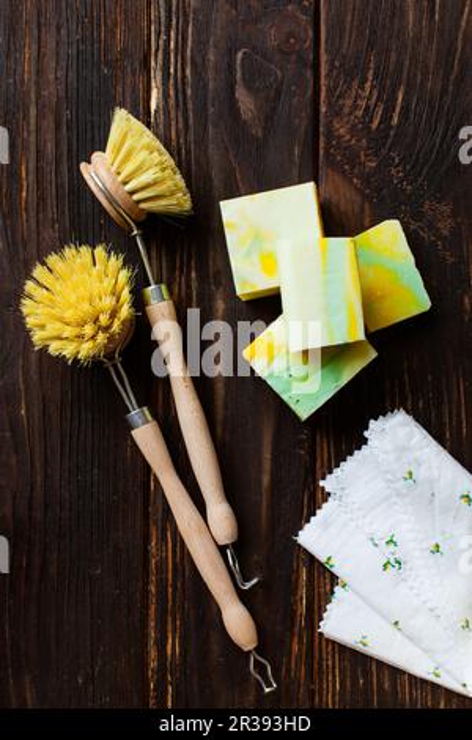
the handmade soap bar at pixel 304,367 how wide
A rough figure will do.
That'd be about 5 centimetres.
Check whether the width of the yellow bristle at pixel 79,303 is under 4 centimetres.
no
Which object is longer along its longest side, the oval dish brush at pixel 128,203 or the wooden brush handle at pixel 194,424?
The oval dish brush, by longest dimension.
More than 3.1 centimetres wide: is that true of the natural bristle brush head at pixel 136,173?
yes
